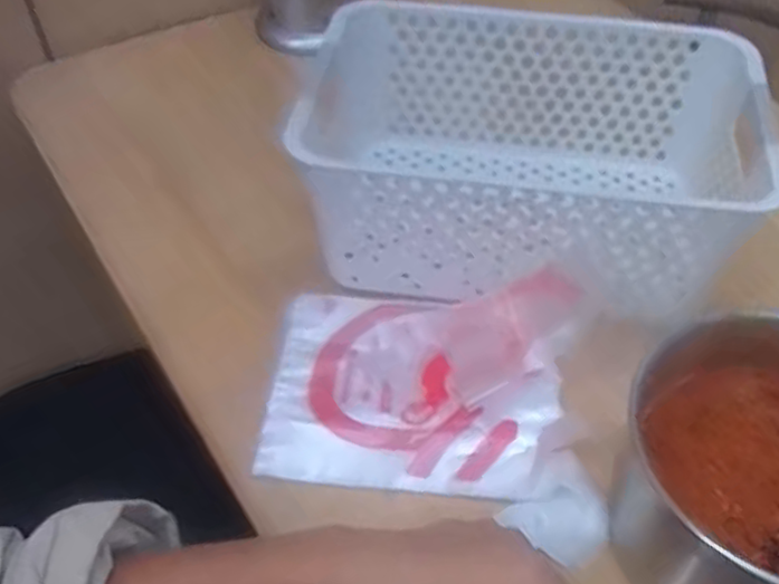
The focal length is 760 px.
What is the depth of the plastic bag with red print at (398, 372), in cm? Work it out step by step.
Opposite edges: (263, 415), (564, 417)
Real size ≈ 18.9 cm
Apparent size = √((564 − 263)² + (417 − 415)²) = 301 px
Depth = focal length × real size ÷ apparent size = 760 × 18.9 ÷ 301 = 47.7 cm
